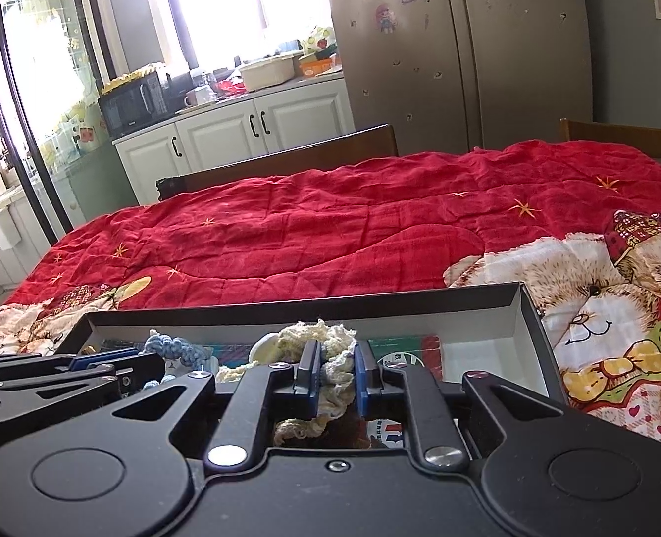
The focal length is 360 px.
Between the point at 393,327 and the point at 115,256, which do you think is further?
the point at 115,256

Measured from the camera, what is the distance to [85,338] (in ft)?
0.82

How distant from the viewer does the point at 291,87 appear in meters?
1.50

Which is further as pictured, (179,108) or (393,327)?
(179,108)

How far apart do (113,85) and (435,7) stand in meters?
1.67

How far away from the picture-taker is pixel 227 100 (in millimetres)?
1560

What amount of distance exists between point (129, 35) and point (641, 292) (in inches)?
100.76

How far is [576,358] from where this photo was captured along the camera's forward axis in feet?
0.56

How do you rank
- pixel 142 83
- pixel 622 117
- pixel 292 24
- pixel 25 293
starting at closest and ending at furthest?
1. pixel 25 293
2. pixel 622 117
3. pixel 142 83
4. pixel 292 24

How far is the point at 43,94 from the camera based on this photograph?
4.475 feet

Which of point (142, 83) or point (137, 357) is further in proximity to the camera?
point (142, 83)

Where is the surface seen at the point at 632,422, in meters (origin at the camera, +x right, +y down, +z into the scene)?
(0.149, 0.078, 0.125)

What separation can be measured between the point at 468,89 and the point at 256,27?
4.389 feet

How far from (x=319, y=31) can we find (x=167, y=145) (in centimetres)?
95.9

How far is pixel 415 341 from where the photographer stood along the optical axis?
204 mm

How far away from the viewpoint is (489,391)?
78 millimetres

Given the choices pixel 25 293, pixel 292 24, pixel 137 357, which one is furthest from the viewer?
pixel 292 24

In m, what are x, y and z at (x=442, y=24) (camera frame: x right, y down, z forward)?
(0.359, -0.784, 0.959)

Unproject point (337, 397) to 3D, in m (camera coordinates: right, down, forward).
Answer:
(0.002, 0.045, 0.125)

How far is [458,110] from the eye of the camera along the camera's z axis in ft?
3.68

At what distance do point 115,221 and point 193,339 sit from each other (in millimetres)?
383

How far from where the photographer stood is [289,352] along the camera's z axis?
0.15 metres

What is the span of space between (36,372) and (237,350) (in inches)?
5.10
